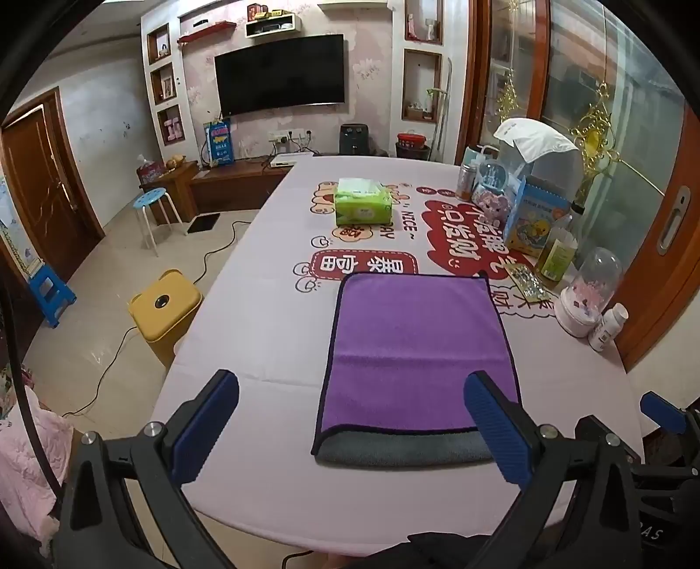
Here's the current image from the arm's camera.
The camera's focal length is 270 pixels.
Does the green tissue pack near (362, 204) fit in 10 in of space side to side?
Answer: yes
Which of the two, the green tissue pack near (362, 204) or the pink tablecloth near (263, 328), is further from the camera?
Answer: green tissue pack
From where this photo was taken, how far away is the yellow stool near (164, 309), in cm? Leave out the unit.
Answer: 85.0
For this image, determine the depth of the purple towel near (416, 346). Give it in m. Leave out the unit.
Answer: 0.399
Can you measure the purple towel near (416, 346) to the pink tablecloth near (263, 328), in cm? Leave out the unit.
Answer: 24.8
